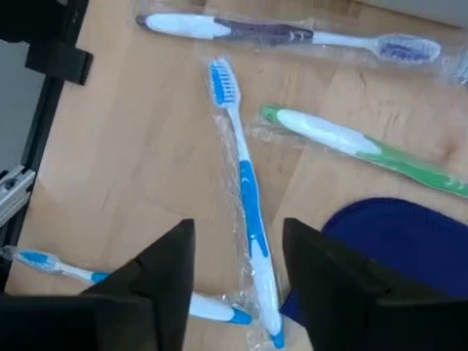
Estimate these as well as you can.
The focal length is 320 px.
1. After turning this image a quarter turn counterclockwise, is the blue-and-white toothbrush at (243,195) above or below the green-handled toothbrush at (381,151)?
Below.
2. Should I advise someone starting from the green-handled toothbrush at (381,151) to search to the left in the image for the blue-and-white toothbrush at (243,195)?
Yes.
